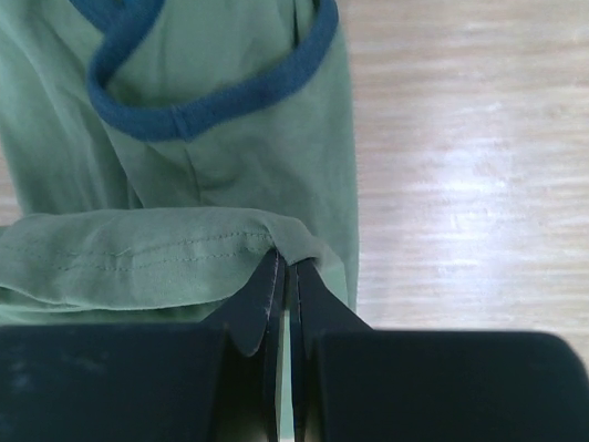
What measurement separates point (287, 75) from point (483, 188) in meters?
0.122

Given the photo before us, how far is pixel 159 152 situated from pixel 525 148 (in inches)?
7.45

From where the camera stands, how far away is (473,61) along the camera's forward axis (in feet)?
0.704

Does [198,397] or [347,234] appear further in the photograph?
[347,234]

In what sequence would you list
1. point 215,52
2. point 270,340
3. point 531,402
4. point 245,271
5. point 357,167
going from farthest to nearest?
point 357,167 → point 215,52 → point 245,271 → point 270,340 → point 531,402

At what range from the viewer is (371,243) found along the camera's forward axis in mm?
250

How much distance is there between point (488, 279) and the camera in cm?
25.0

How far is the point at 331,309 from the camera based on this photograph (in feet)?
0.294

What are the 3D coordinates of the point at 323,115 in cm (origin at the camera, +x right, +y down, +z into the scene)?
(1.5, -5.4, 21.9)

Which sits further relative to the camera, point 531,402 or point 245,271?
point 245,271

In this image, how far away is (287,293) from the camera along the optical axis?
0.338ft

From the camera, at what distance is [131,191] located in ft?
0.764

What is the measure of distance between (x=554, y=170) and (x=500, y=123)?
0.039 meters

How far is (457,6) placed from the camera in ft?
0.680

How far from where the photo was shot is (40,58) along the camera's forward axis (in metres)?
0.210

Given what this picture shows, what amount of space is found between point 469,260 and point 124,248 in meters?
0.186

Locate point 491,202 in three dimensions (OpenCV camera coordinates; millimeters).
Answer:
(107, -10, 236)

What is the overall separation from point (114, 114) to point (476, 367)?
20.4 cm

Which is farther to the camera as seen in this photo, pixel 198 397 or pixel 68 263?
pixel 68 263

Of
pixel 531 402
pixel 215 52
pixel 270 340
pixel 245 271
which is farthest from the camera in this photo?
pixel 215 52

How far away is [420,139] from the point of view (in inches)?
9.02

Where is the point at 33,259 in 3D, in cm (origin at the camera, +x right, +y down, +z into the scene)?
(-9.7, 1.4, 16.1)

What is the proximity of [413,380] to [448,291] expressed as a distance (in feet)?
0.785
